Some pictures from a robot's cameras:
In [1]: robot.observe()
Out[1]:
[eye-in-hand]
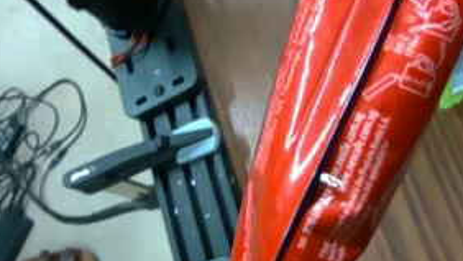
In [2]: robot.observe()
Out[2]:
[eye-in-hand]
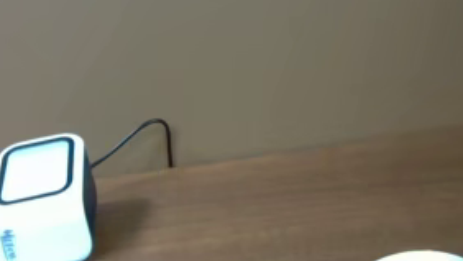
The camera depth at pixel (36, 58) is 61.4 centimeters.
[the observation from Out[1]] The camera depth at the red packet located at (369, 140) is 8.6 centimeters.
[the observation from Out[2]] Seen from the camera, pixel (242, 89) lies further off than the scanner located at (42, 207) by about 14.2 centimeters.
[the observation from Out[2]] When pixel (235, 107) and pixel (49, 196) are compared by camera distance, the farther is pixel (235, 107).
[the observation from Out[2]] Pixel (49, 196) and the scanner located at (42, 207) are 1.5 centimeters apart.
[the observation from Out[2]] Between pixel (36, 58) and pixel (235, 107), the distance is 23.1 centimeters.
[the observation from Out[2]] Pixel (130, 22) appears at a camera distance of 59.3 centimeters.
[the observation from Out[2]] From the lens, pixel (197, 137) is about 64.3 centimeters away.
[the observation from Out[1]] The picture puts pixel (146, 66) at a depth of 43.2 centimeters.
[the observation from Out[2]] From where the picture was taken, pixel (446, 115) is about 62.0 centimeters away.
